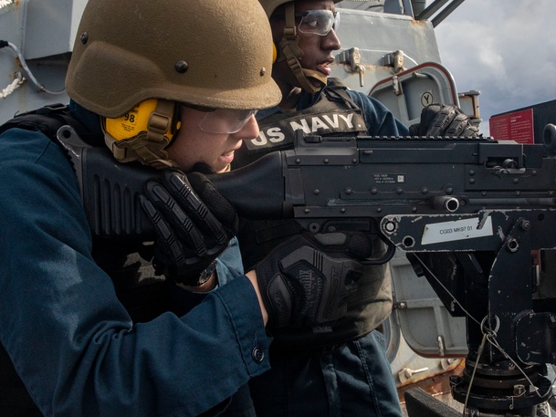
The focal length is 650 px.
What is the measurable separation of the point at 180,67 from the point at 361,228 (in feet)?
2.39

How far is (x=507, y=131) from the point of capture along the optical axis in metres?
2.54

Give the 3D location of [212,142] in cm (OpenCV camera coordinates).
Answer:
(-16, -16, 163)

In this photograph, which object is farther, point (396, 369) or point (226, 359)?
point (396, 369)

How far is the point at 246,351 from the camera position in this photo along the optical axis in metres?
1.39

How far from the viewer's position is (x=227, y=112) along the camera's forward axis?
157 centimetres

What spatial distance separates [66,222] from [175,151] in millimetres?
345

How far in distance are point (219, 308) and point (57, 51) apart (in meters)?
2.85

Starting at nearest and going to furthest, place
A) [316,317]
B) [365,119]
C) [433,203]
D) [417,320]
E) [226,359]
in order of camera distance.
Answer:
[226,359]
[316,317]
[433,203]
[365,119]
[417,320]

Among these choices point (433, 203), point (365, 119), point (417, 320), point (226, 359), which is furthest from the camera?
point (417, 320)

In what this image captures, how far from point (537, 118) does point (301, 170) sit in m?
1.06

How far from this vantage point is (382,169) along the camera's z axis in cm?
192

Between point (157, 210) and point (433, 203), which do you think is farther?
point (433, 203)

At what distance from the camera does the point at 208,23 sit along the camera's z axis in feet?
4.94

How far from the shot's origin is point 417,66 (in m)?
4.47

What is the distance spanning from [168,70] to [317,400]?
4.01ft

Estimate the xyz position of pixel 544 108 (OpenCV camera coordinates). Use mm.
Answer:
(1000, -375, 2343)

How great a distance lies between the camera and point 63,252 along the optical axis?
1332 mm

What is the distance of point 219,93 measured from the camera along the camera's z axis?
4.99ft

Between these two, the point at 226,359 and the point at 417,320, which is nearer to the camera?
the point at 226,359

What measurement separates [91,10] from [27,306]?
722mm

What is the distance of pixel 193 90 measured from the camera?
1507 millimetres

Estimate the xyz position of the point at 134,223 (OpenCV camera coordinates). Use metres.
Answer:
(-0.33, 0.03, 1.57)
